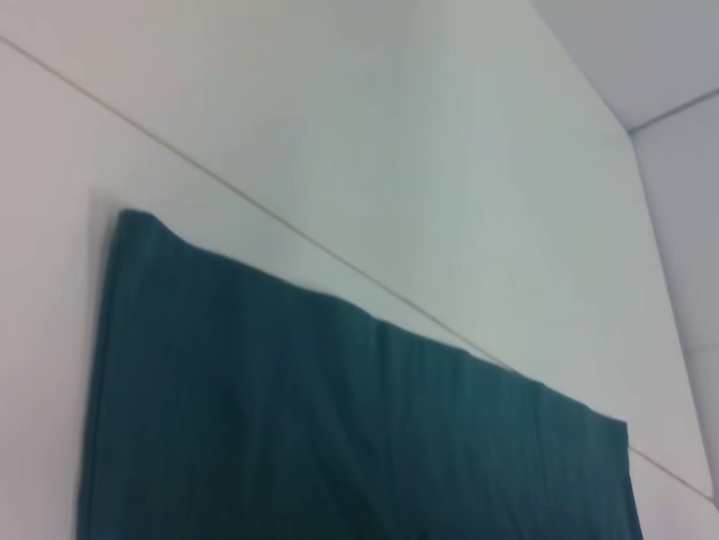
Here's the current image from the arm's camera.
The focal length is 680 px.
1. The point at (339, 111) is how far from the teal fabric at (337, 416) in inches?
8.2 inches
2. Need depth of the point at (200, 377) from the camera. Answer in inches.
11.6 inches
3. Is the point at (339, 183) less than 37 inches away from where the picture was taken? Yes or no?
yes
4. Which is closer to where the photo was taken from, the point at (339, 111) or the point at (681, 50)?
the point at (339, 111)
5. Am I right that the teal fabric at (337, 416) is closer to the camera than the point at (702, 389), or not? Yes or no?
yes
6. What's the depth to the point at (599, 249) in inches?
31.2 inches
